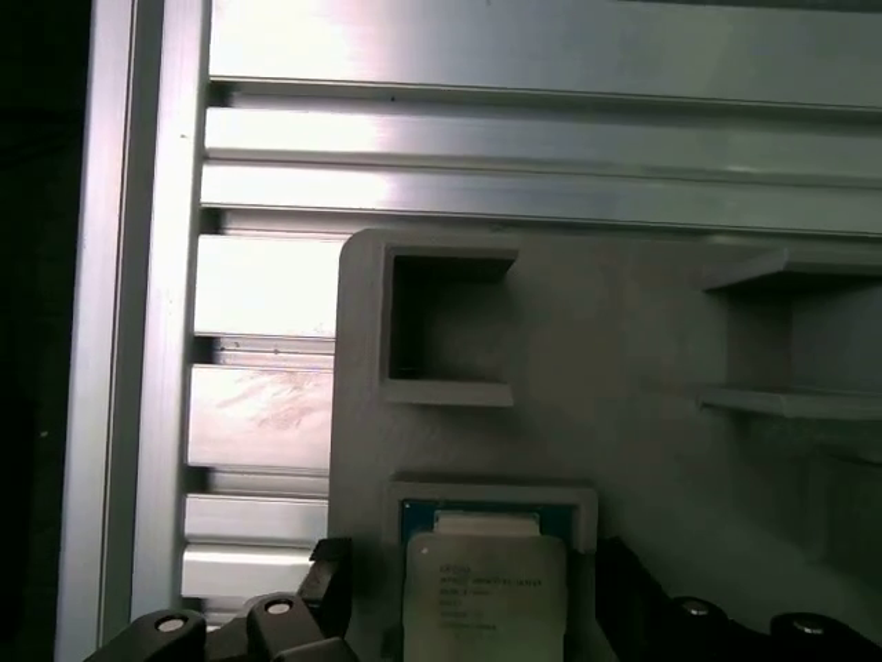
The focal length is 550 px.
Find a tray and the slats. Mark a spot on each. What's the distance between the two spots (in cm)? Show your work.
Tray: at (622, 357), depth ≈ 16.0 cm
Slats: at (262, 288), depth ≈ 16.8 cm
Offset across the image ≈ 11.0 cm
Depth offset = 16.8 - 16.0 = 0.8 cm
Total distance = √(offset across the image² + depth offset²) = √(11.0² + 0.8²) = 11.0 cm
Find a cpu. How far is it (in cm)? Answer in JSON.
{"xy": [484, 585], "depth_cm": 14.1}
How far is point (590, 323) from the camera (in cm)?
16.0
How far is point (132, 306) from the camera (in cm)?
16.9
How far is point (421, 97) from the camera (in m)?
0.172
